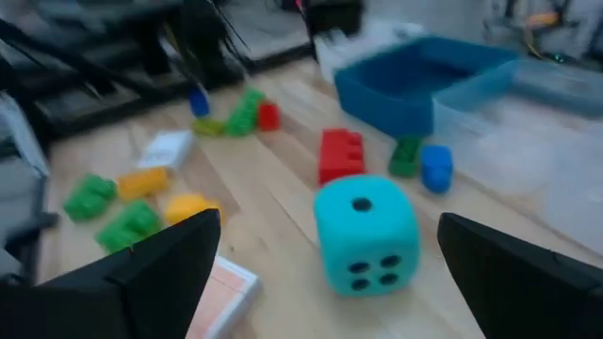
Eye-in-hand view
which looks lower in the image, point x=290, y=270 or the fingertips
point x=290, y=270
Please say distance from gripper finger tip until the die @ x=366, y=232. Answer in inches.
5.3
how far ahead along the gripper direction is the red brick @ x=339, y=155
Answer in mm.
285
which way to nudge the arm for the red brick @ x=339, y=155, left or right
right
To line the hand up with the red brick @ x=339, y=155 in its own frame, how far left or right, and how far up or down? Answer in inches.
right 1.5, down 2.6
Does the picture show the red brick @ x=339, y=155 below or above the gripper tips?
above
